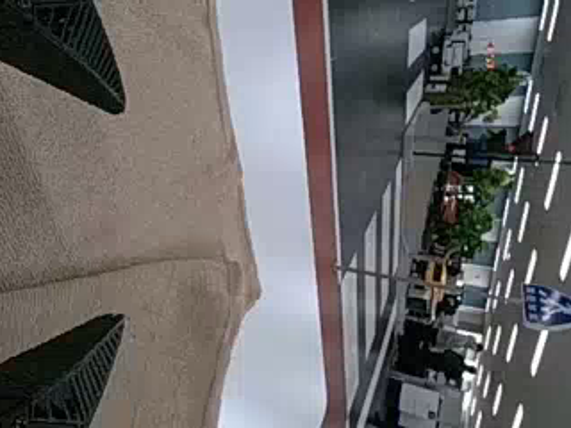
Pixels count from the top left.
Q: Do you think point (354, 109) or point (361, 391) is closer to the camera?
A: point (354, 109)
Q: Which of these is closer to the viewer: point (341, 88) or point (364, 166)?
A: point (341, 88)
Q: How far away from the viewer does point (347, 168) sit in feet? Leave out the unit.
A: 12.2
Q: how far away is point (306, 104) from the camera in this shot
I need it in feet. Leave out the unit.
A: 8.8
Q: How far away from the viewer does point (259, 270) sit in feet? Leave out the unit.
A: 1.6
Q: what's the real distance point (306, 104) to point (361, 391)
I need it in feet. Leave out the unit.
A: 14.7
